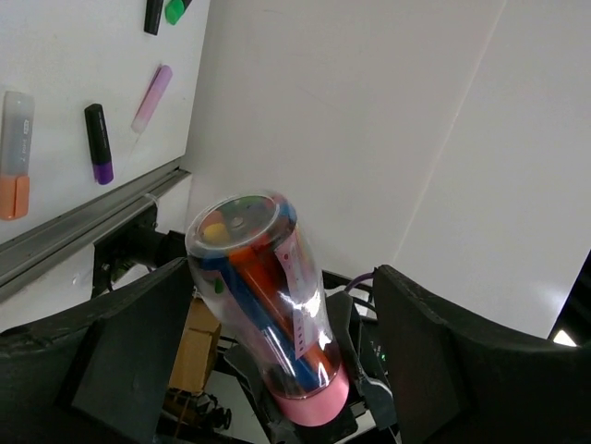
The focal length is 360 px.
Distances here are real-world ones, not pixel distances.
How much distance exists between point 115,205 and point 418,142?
0.61 meters

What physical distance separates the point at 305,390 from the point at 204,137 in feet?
2.50

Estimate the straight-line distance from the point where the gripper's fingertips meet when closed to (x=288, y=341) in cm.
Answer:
3.5

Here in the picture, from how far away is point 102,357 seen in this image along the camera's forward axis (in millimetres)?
78

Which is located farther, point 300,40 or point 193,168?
point 193,168

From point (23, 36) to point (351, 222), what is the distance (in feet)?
2.28

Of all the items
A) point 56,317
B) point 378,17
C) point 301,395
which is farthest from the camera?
point 378,17

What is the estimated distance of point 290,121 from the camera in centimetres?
81.2

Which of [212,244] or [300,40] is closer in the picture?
[212,244]

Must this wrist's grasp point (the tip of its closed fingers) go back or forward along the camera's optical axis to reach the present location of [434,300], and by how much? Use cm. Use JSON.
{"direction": "back", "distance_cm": 5.1}

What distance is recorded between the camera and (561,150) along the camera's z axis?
75.9 centimetres

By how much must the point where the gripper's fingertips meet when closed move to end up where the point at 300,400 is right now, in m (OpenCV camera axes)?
(0.009, 0.070, 0.030)

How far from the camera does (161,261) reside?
605mm

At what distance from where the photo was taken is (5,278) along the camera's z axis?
374 mm

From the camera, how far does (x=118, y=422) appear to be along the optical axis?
87mm

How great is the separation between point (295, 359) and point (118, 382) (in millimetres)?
94

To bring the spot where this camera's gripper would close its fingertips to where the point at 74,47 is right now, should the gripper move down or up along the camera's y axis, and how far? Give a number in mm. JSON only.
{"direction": "up", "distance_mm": 201}

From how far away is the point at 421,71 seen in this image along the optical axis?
0.74 m

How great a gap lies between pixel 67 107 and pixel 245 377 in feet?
1.17

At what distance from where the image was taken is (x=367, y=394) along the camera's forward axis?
9.02 inches

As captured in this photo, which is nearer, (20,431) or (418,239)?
(20,431)

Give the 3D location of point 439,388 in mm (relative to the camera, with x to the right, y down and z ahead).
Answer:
(31, 35, 77)

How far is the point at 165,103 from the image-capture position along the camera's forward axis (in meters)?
0.63

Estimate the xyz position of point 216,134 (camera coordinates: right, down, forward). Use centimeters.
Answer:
(-18.4, -21.0, 84.2)

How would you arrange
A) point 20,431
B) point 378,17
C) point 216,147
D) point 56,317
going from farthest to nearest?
point 216,147 > point 378,17 > point 56,317 > point 20,431

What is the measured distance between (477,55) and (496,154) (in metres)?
0.21

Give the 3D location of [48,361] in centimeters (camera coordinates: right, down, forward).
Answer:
(-4.2, 2.3, 6.1)
